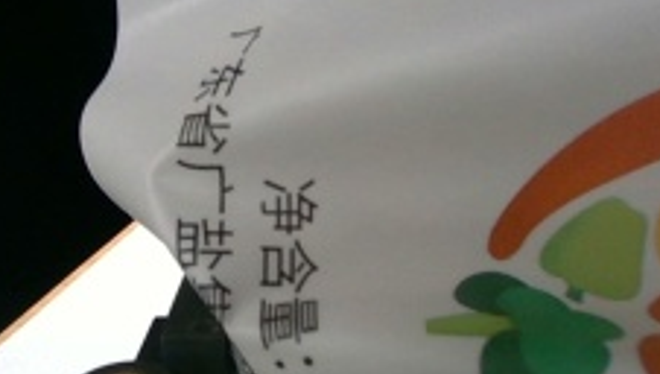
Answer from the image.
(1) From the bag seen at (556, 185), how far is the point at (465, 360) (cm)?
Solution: That's roughly 2.0 centimeters.
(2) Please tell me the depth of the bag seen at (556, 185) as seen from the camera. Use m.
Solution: About 0.062 meters from the camera.
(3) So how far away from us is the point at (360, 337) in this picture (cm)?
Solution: I'd estimate 6.9 centimeters.
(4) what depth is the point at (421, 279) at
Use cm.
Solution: Approximately 6.8 centimeters.
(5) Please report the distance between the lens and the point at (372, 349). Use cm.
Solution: Close to 6.9 centimeters.
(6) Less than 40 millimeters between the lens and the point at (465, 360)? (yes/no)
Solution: no
